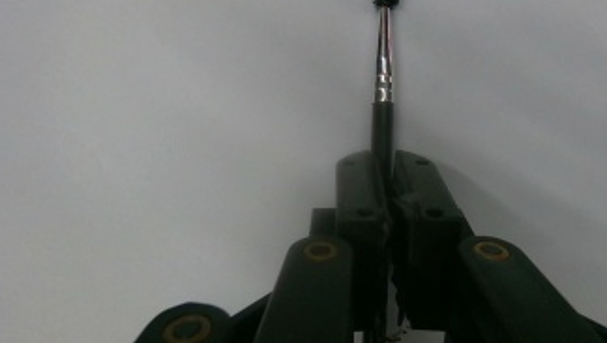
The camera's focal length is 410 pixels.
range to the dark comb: Not in view
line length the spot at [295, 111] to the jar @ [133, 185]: Not visible
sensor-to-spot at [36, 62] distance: 132 mm
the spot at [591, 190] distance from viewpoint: 103 mm
